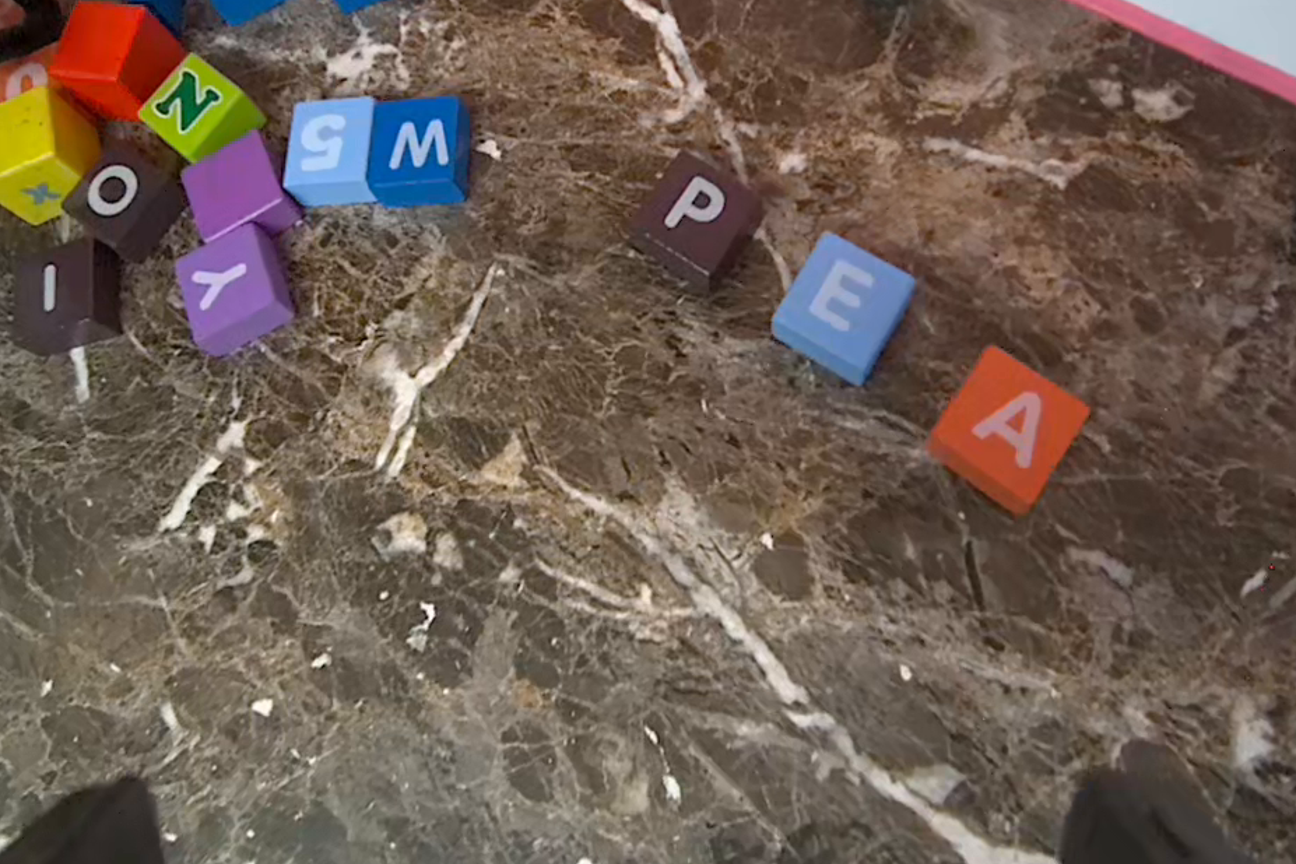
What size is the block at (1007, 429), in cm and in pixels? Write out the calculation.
True size ≈ 3.4 cm
Endpoints: (970, 485), (1043, 376)
Apparent size = √((1043 - 970)² + (485 - 376)²) = 131 px
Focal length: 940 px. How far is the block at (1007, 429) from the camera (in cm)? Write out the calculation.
Depth = focal length × true size / apparent size = 940 × 3.4 / 131 = 24.4 cm
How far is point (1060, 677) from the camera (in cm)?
24.0
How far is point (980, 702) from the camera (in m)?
0.241
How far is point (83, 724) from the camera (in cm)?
28.0
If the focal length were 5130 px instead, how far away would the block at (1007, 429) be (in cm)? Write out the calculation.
Depth = focal length × true size / apparent size = 5130 × 3.4 / 131 = 133.1 cm
